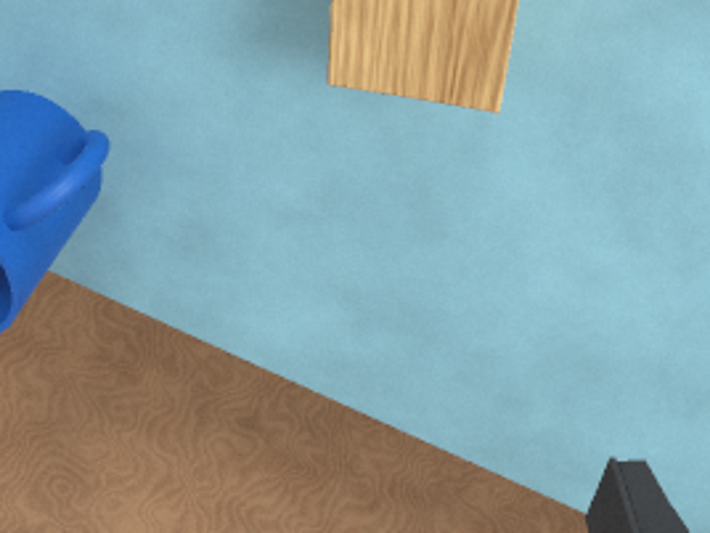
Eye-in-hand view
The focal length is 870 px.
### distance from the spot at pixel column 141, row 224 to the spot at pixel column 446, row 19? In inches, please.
~8.1in

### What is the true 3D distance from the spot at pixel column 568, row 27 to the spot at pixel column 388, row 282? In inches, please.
~5.9in

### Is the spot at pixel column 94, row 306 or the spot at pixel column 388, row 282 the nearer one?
The spot at pixel column 388, row 282

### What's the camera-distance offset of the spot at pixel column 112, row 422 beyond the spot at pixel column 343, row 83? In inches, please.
~14.6in

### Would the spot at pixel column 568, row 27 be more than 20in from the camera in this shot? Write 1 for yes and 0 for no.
0

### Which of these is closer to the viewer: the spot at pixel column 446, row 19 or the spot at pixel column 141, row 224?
The spot at pixel column 446, row 19

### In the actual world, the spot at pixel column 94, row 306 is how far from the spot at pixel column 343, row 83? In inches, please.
~19.8in

